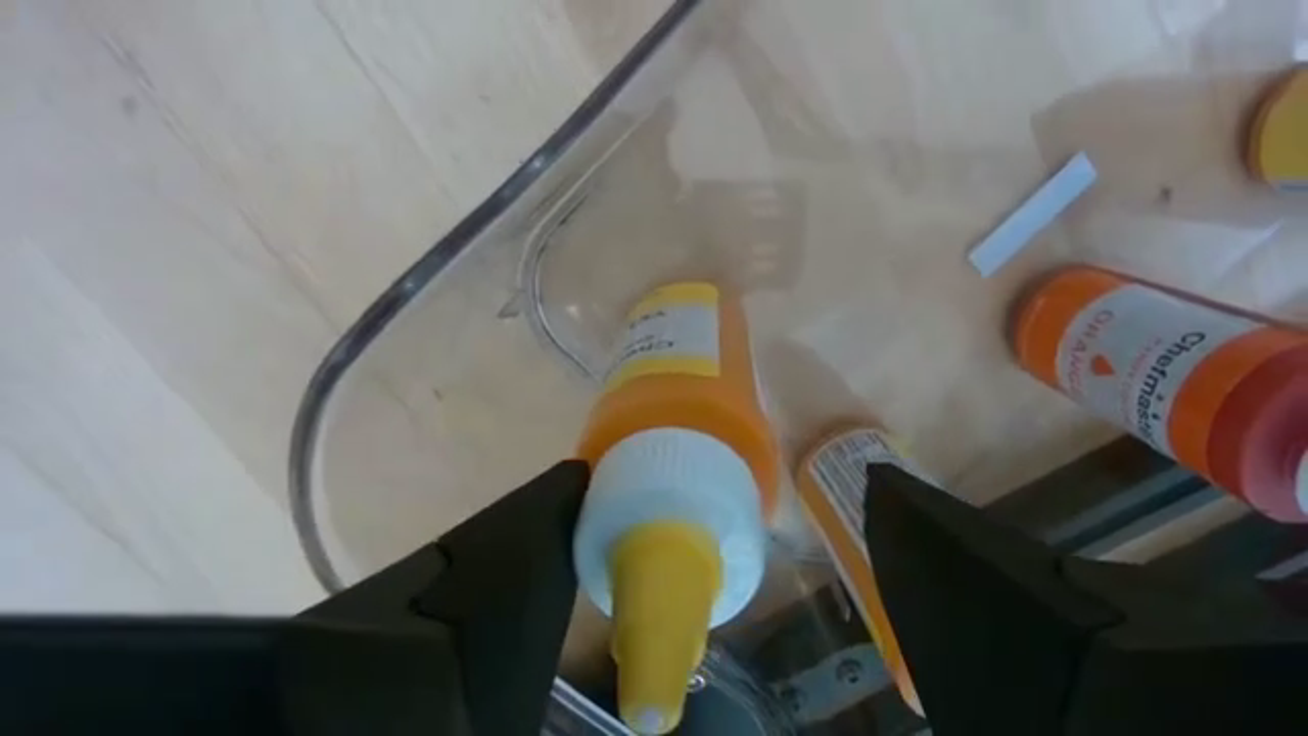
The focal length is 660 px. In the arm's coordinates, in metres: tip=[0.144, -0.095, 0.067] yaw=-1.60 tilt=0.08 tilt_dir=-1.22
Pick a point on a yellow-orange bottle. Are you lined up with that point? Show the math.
Yellow-orange bottle: at (675, 442)
Spot straight below the gripper: (721, 490)
Error right in the picture ≈ -0.009 m
Error up in the picture ≈ 0.014 m
Picture right, in the arm's axes = (cos(yaw), sin(yaw)) = (cos(-1.60), sin(-1.60)) = (-0.029, -1.000)
Picture up, in the arm's axes = (-sin(yaw), cos(yaw)) = (1.000, -0.029)
Move = error right × picture right + error up × picture up = -0.009 × (-0.029, -1.000) + 0.014 × (1.000, -0.029) = (0.014, 0.009) m
Goal = tip + move = (0.144, -0.095) + (0.014, 0.009) = (0.158, -0.086) m
Length of the move = √(0.014² + 0.009²) = 0.017 m
Lined up (within 0.02 m)? 0.017 < 0.02, so yes
